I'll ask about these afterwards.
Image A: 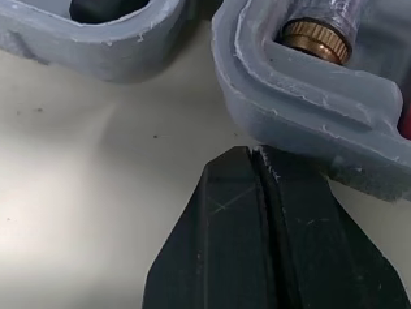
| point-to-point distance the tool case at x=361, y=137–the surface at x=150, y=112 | 5 cm |
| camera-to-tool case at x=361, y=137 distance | 8 cm |
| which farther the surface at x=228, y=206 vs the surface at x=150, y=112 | the surface at x=150, y=112 |
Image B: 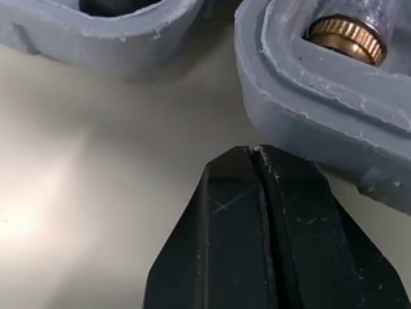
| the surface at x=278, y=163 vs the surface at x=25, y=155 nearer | the surface at x=278, y=163 |
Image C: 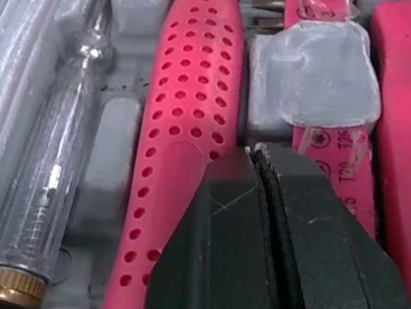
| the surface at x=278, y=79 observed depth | 12 cm |
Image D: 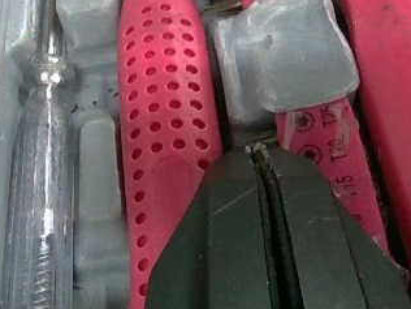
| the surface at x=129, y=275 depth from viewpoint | 10 cm |
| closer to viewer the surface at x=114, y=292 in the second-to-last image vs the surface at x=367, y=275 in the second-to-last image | the surface at x=367, y=275 in the second-to-last image |
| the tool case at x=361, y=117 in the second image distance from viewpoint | 8 cm |
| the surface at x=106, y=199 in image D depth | 11 cm |
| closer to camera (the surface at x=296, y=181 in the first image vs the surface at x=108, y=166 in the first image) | the surface at x=296, y=181 in the first image |
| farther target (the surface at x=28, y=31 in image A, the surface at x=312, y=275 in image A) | the surface at x=28, y=31 in image A |
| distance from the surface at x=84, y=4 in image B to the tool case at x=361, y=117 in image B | 5 cm |
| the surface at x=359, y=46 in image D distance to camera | 11 cm |
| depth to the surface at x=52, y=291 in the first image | 10 cm |
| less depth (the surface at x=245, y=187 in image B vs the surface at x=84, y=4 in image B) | the surface at x=245, y=187 in image B |
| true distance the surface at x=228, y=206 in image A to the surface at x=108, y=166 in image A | 4 cm |
